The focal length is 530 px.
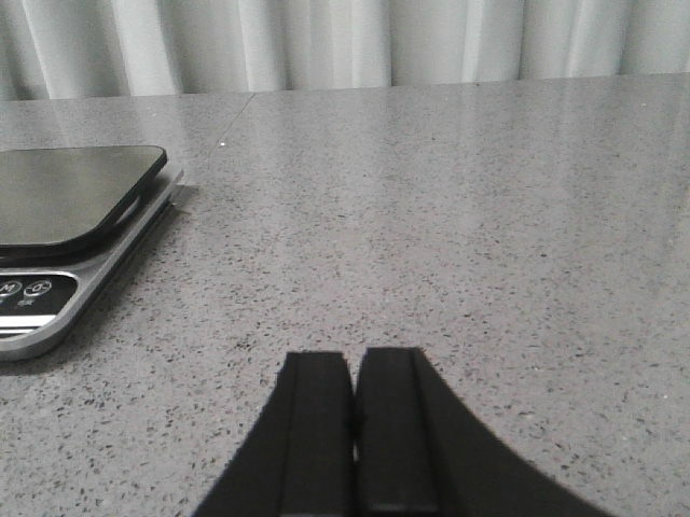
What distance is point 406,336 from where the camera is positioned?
0.785 ft

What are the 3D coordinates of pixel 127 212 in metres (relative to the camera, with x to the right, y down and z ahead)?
(-0.125, -0.019, 0.311)

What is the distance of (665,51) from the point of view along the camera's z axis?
2.123 ft

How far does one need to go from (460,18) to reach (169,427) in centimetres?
59.6

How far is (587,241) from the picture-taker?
304 mm

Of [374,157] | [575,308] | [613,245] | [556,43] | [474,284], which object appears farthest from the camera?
[556,43]

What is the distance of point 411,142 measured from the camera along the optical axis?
0.47 metres

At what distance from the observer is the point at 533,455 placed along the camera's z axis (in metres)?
0.18

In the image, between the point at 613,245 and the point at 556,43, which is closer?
the point at 613,245

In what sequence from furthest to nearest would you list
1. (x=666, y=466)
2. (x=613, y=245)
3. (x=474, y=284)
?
1. (x=613, y=245)
2. (x=474, y=284)
3. (x=666, y=466)

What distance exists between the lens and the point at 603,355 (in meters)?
0.22

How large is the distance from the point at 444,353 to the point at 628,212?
0.596 feet

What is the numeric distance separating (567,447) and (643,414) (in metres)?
0.04

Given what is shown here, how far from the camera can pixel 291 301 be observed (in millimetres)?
268

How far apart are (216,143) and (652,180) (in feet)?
1.18

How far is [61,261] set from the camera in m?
0.27

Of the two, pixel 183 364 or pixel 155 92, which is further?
pixel 155 92

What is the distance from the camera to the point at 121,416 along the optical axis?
207 millimetres

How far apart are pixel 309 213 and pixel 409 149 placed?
0.14 meters

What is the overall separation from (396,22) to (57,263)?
521 millimetres

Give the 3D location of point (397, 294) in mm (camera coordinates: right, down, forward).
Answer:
(28, 25, 268)

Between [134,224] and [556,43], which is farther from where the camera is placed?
[556,43]

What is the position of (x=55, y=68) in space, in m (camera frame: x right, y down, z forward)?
(-0.359, -0.223, 0.671)
